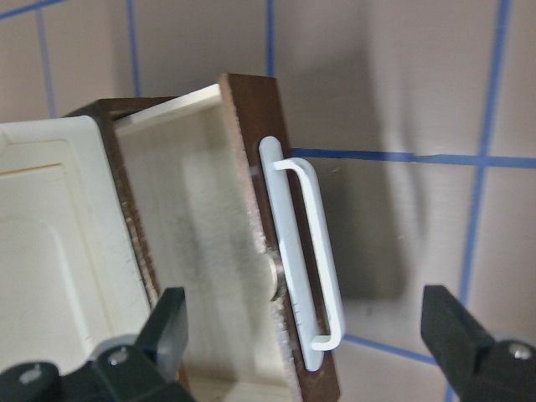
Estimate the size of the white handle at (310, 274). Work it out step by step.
Real span ≈ 15.3 cm
Edge pixels: (287, 159), (326, 349)
Apparent span = √((326 − 287)² + (349 − 159)²) = 194 px
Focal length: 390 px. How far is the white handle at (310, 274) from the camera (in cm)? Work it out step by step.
Distance = focal length × real span ÷ apparent span = 390 × 15.3 ÷ 194 = 30.8 cm
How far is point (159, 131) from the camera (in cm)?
40.5
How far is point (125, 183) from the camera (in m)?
0.335
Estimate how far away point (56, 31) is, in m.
0.684
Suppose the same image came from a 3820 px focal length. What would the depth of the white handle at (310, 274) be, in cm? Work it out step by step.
Distance = focal length × real span ÷ apparent span = 3820 × 15.3 ÷ 194 = 301.3 cm
